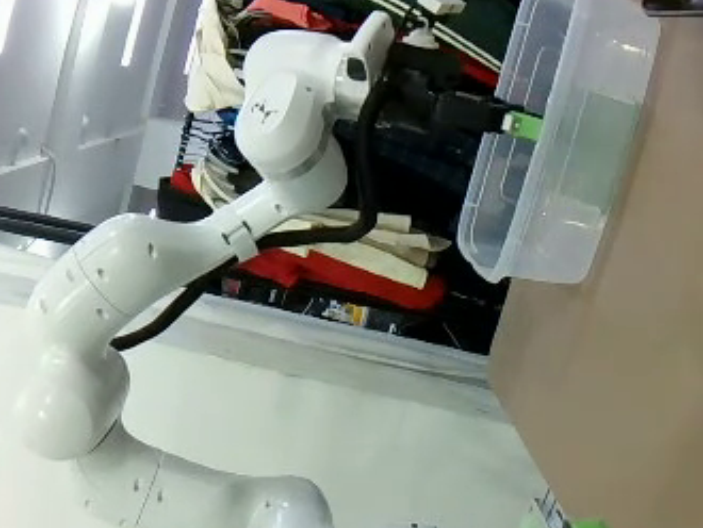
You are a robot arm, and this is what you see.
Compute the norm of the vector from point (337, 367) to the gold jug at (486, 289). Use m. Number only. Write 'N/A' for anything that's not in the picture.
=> N/A
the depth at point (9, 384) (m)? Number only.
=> 1.93
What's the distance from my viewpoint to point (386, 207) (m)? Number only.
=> 2.06
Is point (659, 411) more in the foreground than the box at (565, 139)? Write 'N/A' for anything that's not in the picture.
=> yes
